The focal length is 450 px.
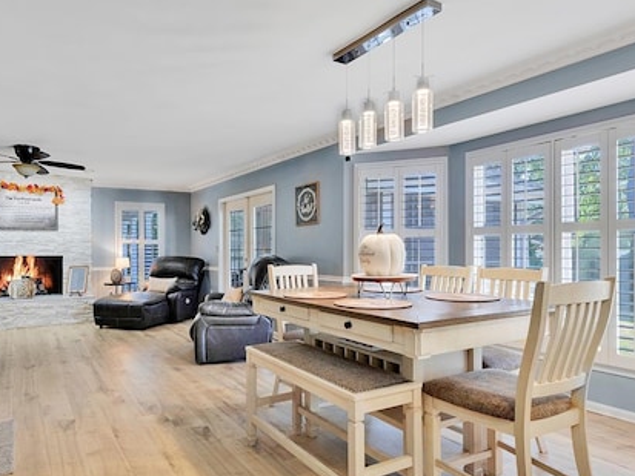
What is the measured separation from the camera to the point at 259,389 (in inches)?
142

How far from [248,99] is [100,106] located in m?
1.32

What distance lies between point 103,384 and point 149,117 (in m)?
2.46

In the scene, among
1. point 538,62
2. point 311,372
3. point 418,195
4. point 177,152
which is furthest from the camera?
point 177,152

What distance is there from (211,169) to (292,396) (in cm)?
488

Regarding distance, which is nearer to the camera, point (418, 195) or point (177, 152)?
point (418, 195)

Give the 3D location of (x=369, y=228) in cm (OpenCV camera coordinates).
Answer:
(54, -10, 492)

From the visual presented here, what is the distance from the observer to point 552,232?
3.72 meters

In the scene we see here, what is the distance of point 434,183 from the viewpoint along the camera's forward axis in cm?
467

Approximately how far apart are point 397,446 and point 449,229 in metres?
2.49

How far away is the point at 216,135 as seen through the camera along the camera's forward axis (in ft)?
16.0

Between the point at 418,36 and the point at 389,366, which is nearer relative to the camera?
the point at 389,366

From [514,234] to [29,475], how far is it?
12.7 ft

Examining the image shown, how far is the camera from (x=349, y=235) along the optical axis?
4.97 meters

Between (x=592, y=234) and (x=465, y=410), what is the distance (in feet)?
7.54

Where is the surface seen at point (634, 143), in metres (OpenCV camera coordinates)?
(2.13, -0.63, 3.30)

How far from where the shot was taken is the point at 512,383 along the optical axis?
1942mm

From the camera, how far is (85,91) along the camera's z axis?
133 inches

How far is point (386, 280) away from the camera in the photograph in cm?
234

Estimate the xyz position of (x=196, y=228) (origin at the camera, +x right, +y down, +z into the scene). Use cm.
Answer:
(-239, -19, 847)

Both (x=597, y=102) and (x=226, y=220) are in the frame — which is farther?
(x=226, y=220)

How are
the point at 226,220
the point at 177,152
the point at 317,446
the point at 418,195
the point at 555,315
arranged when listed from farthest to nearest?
the point at 226,220 > the point at 177,152 > the point at 418,195 > the point at 317,446 > the point at 555,315

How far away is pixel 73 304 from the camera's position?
21.8 ft
